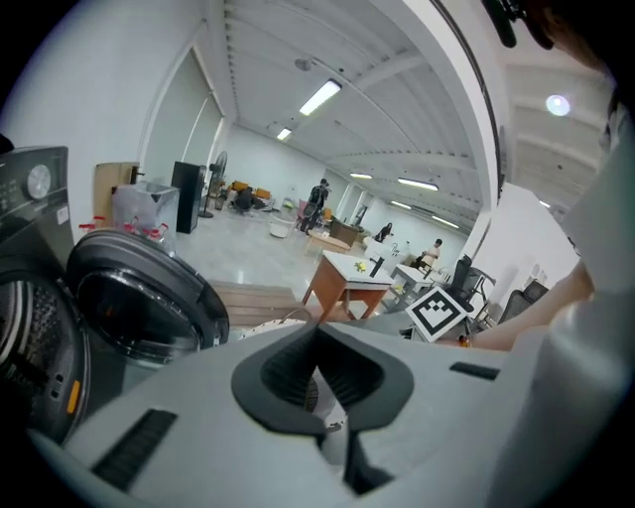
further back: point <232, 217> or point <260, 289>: point <232, 217>
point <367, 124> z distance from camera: 2.33 m
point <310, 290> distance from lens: 1.39 m
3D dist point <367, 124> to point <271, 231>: 3.08 m
